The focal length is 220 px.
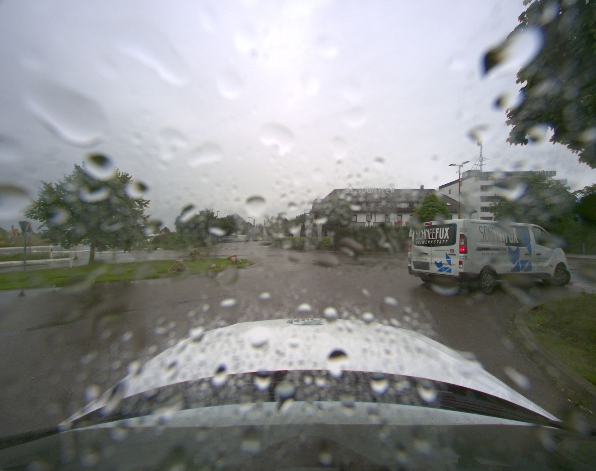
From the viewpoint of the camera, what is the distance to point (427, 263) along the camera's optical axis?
250 inches

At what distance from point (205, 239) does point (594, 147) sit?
131 ft

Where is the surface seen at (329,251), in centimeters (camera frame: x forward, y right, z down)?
(2594, 320, 202)

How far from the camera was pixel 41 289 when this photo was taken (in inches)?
266

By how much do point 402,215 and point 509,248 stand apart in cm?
4382

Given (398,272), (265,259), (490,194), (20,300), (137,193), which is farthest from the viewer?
(490,194)

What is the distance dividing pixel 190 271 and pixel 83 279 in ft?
10.9

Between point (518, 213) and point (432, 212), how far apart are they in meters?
9.90

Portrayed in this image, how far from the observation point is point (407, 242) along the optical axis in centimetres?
720

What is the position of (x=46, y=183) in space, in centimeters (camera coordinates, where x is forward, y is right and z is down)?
(1023, -1172, -231)

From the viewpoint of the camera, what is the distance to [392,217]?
4704 centimetres

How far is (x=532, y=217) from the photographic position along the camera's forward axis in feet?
75.8

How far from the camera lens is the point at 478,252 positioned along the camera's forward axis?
5.72 metres

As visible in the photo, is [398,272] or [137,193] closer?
[398,272]

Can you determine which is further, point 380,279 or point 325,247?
point 325,247

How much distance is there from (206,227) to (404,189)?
4333 cm

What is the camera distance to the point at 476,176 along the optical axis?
61.8 meters

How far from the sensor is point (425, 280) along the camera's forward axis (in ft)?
22.9

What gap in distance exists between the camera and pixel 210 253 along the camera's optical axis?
24.5 m

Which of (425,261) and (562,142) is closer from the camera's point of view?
(562,142)

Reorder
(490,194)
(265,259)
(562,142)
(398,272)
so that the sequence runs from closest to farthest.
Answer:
(562,142), (398,272), (265,259), (490,194)

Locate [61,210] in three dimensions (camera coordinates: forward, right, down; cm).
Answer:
(1046, -1129, -109)

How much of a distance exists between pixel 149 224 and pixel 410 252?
1441cm
